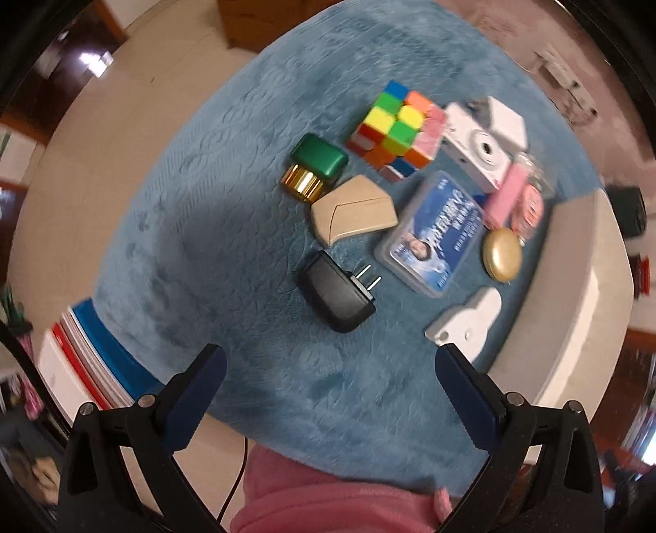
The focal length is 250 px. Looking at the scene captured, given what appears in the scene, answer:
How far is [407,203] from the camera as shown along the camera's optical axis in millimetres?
225

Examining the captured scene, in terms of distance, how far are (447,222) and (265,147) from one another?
0.176 metres

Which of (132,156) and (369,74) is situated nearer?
(369,74)

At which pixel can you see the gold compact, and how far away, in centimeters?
[502,254], 22.5 centimeters

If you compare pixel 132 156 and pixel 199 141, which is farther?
pixel 132 156

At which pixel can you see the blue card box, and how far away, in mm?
[435,233], 197 mm

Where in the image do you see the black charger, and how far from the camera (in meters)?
[334,297], 0.202 meters

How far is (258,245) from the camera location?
20.9 centimetres

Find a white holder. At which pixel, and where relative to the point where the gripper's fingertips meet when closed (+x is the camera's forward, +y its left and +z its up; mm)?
[468, 326], offset (91, -138, -17)

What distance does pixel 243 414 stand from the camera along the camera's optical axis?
0.210m

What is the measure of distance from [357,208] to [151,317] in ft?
0.705

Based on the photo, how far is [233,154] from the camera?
202mm

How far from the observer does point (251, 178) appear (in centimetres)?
20.6

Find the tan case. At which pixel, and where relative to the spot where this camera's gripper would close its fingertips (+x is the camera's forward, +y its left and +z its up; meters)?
(355, 215), offset (0.065, -0.021, 0.081)

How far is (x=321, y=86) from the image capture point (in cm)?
21.1

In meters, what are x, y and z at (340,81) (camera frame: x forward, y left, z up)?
(0.213, -0.012, 0.206)

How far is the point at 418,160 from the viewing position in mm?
177

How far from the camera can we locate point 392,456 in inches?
9.23

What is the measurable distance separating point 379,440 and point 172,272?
0.274 m

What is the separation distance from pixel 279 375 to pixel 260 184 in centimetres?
17.2

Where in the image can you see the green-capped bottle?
[314,166]

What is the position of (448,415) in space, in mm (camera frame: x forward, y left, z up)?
(242, -142, -169)
